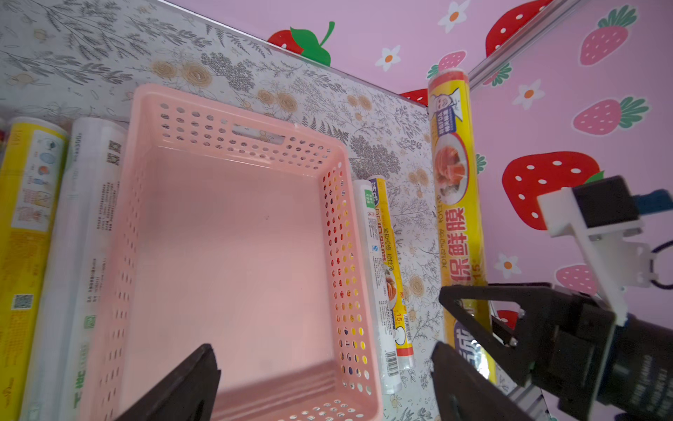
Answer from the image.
(1) which way would the pink basket at column 221, row 272 have to go, left or right, to be in the middle of the frame horizontally?
Solution: right
(2) To put the white roll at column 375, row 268 where the pink basket at column 221, row 272 is, should it go right or left in the photo?
Solution: left
(3) Assess: does a 500 mm forward motion of the gripper take the fingertips past the white roll? Return a boolean.
Solution: true
